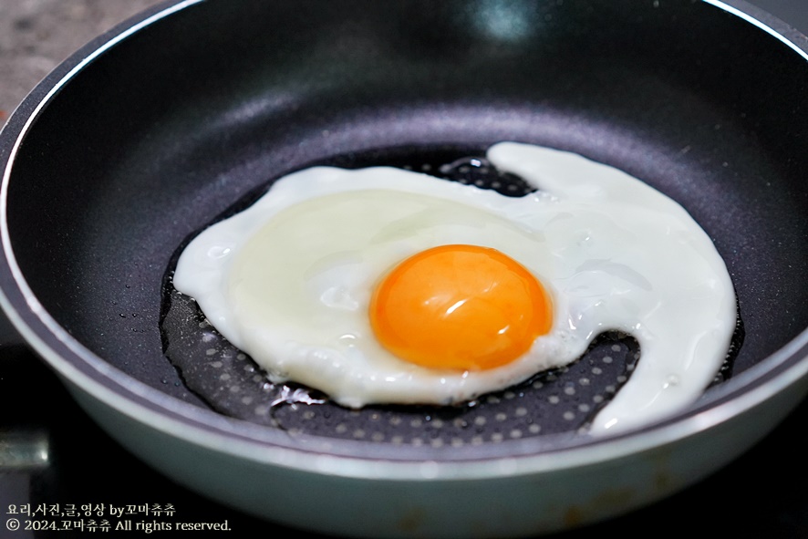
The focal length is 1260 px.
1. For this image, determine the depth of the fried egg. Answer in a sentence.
That's 271 mm.
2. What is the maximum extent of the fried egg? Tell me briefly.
125 mm or so.
